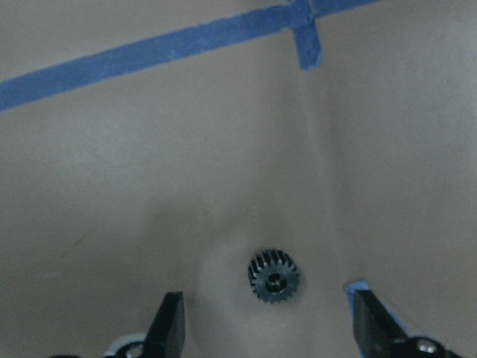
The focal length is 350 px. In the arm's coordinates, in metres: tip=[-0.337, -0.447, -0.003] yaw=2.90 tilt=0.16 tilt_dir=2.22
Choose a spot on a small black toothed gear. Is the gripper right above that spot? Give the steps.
Small black toothed gear: pixel (273, 276)
Spot straight below the gripper: (267, 304)
Offset right in the image ~ 0.003 m
Offset up in the image ~ 0.013 m
Image right, in the arm's axes = (cos(yaw), sin(yaw)) = (cos(2.90), sin(2.90)) = (-0.971, 0.239)
Image up, in the arm's axes = (-sin(yaw), cos(yaw)) = (-0.239, -0.971)
Move = offset right * image right + offset up * image up = 0.003 * (-0.971, 0.239) + 0.013 * (-0.239, -0.971) = (-0.006, -0.012) m
Goal = tip + move = (-0.337, -0.447) + (-0.006, -0.012) = (-0.343, -0.459) m
Distance to move = sqrt((-0.006)**2 + (-0.012)**2) = 0.013 m
Lined up (within 0.02 m)? 0.013 < 0.02, so yes
